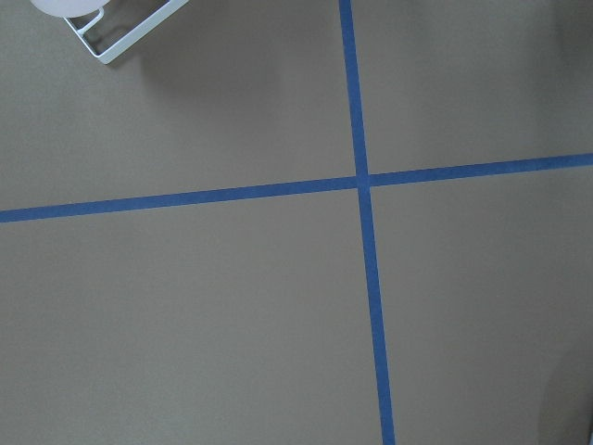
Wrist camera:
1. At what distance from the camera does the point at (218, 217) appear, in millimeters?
Roughly 356 mm.
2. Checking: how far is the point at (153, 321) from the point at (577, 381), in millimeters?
347 mm or so.
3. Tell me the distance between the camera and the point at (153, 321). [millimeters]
Approximately 356 mm.
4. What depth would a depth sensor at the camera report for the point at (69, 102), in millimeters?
362 mm from the camera.
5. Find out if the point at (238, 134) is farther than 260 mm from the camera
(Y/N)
Y
